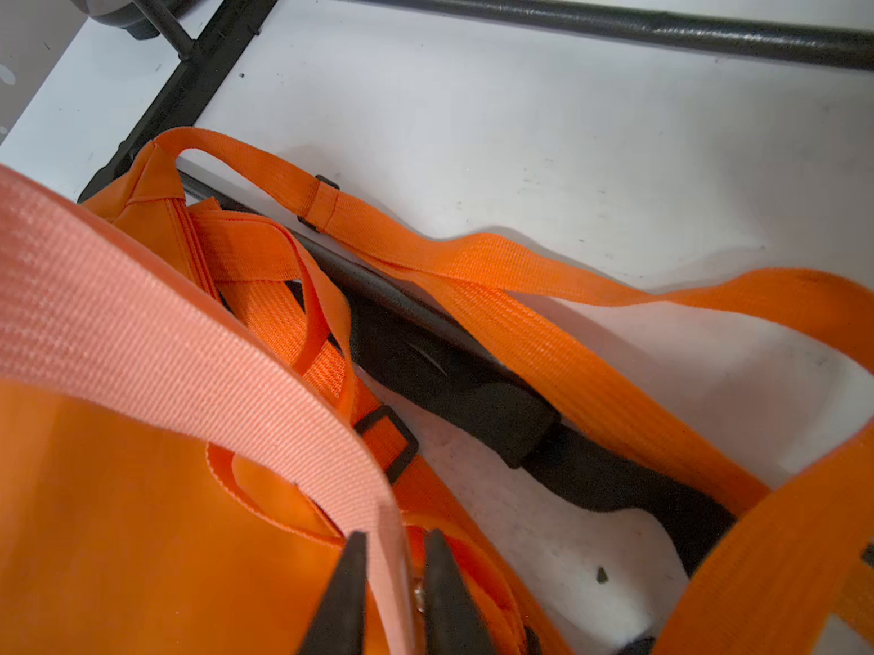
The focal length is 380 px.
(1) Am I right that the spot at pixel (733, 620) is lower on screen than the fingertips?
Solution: Yes.
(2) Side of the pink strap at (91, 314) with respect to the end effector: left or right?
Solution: I'm going with left.
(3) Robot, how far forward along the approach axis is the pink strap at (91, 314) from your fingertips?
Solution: Approximately 0.019 m.
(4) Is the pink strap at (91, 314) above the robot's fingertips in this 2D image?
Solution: Yes.
